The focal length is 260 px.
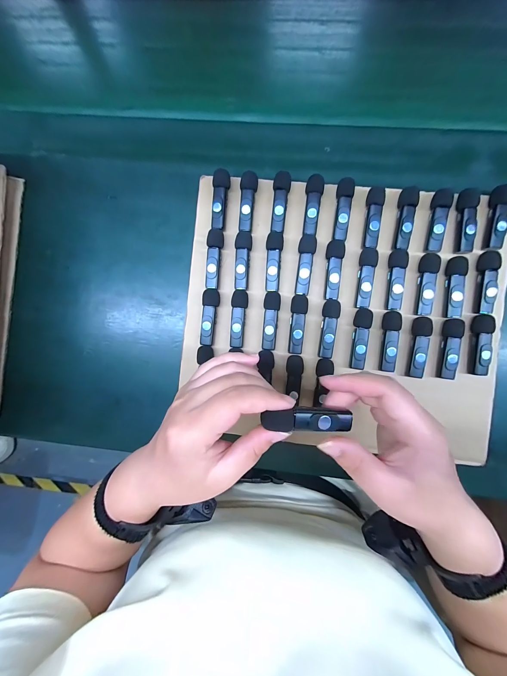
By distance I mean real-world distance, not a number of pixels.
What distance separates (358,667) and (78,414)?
0.34m

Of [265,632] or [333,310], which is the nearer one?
[265,632]

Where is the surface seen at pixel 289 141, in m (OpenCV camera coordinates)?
(0.041, -0.227, 0.295)

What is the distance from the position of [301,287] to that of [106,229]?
24.5 centimetres

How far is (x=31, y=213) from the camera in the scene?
315mm

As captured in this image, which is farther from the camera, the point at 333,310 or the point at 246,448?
the point at 333,310

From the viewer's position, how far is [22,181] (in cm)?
31.5

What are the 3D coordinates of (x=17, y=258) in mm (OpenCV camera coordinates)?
(-295, -99, 319)

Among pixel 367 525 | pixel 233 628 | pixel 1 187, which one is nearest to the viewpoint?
pixel 233 628

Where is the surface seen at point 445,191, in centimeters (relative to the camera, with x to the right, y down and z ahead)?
(20.2, -15.4, 26.9)

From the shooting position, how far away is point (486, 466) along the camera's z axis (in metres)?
0.28

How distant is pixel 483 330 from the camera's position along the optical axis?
270mm

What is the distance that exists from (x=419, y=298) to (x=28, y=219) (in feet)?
1.54

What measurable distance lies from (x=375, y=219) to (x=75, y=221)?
1.144 feet

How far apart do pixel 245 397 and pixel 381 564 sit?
7.95 inches

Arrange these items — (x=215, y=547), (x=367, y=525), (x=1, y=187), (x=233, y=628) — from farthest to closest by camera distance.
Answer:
(x=1, y=187) → (x=367, y=525) → (x=215, y=547) → (x=233, y=628)

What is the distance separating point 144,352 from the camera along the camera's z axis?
0.31m

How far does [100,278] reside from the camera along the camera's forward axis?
0.31 m

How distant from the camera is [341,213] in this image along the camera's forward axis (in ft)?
0.91

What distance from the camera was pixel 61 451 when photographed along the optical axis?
3.669ft

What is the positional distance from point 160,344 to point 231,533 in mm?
209

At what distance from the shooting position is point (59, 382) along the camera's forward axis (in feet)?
1.07
